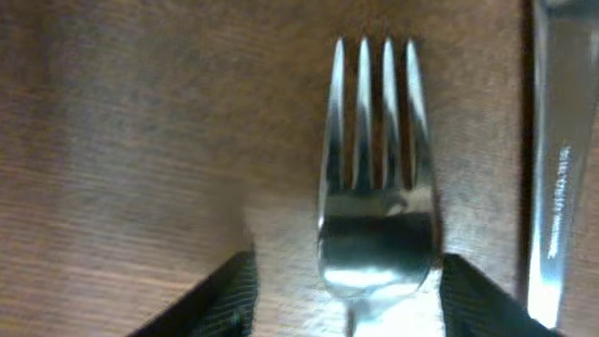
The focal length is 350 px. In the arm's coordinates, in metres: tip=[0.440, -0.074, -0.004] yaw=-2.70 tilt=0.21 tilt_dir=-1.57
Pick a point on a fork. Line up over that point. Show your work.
Fork: at (377, 253)
Going straight down, the gripper lands at: (343, 269)
Gap right in the picture ≈ 0.008 m
Gap up in the picture ≈ 0.008 m
Picture right, in the arm's axes = (cos(yaw), sin(yaw)) = (cos(-2.70), sin(-2.70)) = (-0.904, -0.427)
Picture up, in the arm's axes = (-sin(yaw), cos(yaw)) = (0.427, -0.904)
Move = gap right × picture right + gap up × picture up = 0.008 × (-0.904, -0.427) + 0.008 × (0.427, -0.904) = (-0.004, -0.011) m
New position = tip + move = (0.440, -0.074) + (-0.004, -0.011) = (0.436, -0.085) m
Length of the move = √((-0.004)² + (-0.011)²) = 0.012 m
Lined up to begin with (within 0.02 m)? 0.012 < 0.02, so yes
